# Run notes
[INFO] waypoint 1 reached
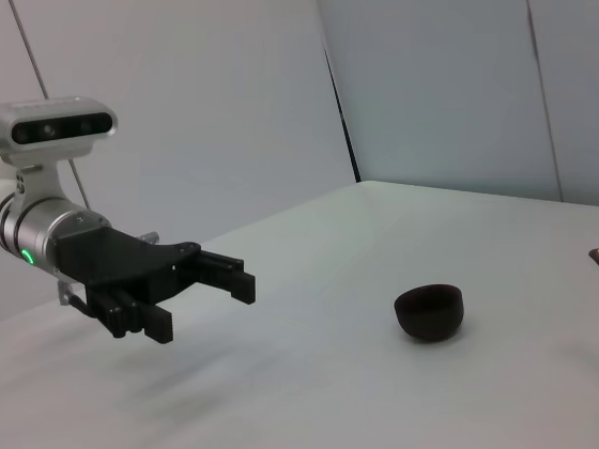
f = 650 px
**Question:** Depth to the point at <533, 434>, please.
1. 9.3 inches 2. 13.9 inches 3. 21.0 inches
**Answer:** 2.

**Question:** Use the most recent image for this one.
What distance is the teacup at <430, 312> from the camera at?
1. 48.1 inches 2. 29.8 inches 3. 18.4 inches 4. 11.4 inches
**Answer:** 3.

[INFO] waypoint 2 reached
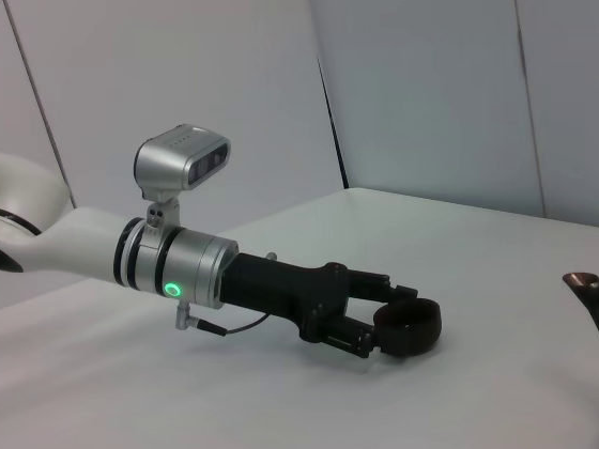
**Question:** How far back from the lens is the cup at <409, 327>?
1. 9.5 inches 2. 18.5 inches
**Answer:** 2.

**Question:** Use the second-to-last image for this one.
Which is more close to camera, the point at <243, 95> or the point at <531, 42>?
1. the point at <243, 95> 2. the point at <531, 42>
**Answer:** 2.

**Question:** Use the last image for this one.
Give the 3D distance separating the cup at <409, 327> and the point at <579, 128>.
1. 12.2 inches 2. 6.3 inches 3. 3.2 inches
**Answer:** 1.

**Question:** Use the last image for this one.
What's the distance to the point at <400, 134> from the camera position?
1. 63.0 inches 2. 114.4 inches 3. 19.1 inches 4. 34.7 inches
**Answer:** 4.

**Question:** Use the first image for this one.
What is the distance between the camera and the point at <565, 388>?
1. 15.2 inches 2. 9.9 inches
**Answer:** 1.

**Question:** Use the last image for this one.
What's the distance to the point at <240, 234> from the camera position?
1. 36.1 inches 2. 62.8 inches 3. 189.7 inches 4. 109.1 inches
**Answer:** 1.

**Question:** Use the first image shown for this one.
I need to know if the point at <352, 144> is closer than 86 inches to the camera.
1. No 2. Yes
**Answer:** 2.

